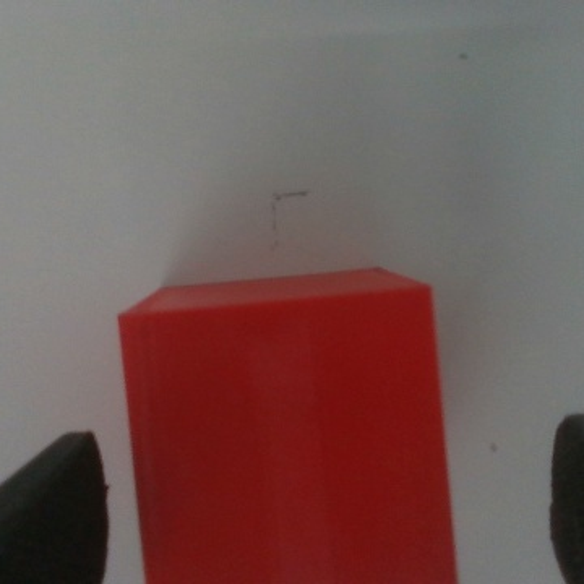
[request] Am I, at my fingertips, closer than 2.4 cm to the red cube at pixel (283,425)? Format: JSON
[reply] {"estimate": true}
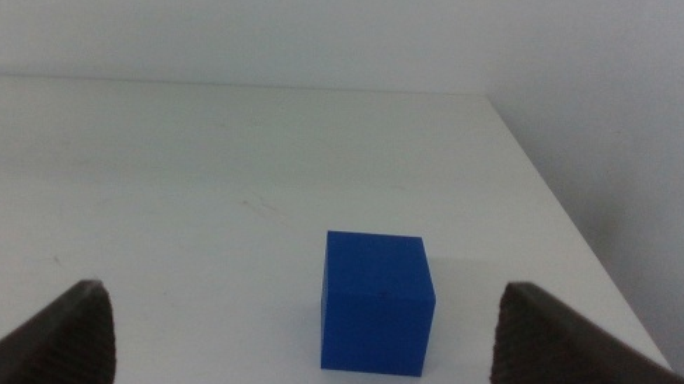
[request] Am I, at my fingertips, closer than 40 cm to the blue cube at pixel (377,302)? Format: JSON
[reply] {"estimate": true}
